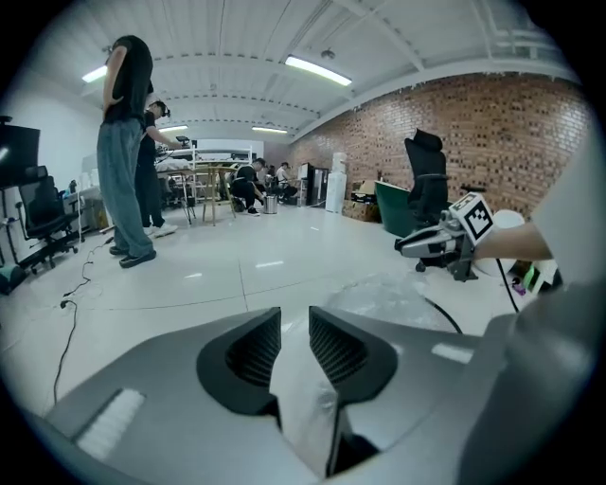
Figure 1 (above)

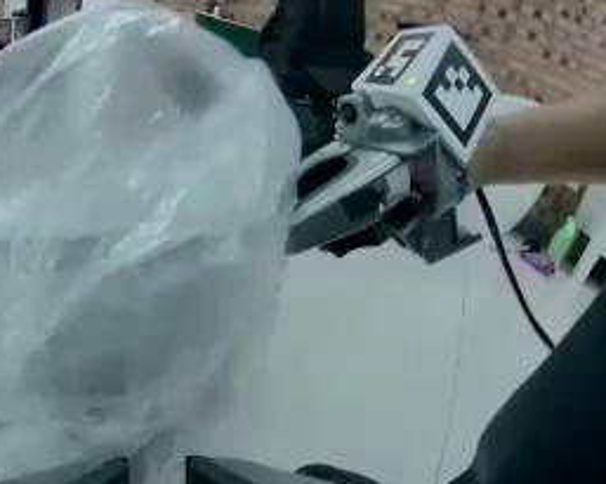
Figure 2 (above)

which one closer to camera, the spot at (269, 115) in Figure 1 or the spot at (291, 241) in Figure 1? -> the spot at (291, 241) in Figure 1
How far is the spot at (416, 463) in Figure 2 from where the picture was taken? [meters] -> 0.39 m
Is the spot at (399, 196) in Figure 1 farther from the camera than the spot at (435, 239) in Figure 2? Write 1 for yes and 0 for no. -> 1
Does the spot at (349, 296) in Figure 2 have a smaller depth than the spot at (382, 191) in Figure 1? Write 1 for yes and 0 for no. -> 1
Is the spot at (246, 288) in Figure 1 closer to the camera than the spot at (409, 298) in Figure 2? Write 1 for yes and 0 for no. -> 1
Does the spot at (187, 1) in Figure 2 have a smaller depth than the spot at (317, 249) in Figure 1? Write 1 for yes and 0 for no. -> 0
